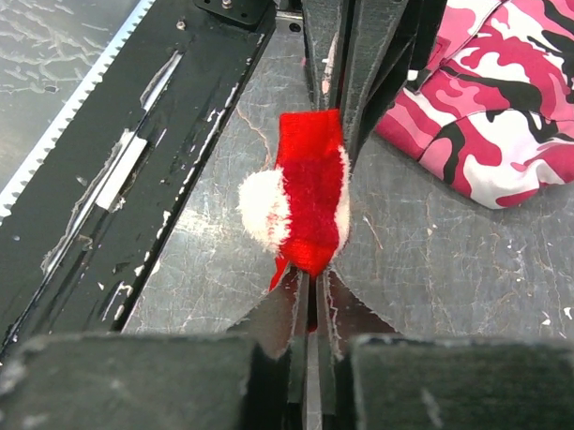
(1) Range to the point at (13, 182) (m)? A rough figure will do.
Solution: 0.34 m
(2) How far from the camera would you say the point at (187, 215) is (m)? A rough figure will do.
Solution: 0.34 m
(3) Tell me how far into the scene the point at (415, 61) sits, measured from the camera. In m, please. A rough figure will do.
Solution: 0.19 m
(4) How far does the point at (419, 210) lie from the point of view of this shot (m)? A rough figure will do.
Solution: 0.37 m
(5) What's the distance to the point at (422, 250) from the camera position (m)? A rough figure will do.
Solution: 0.35 m
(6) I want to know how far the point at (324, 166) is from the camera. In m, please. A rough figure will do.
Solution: 0.14 m
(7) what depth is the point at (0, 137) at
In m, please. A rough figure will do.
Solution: 0.35 m
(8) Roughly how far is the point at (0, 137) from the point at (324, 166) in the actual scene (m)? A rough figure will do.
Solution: 0.33 m
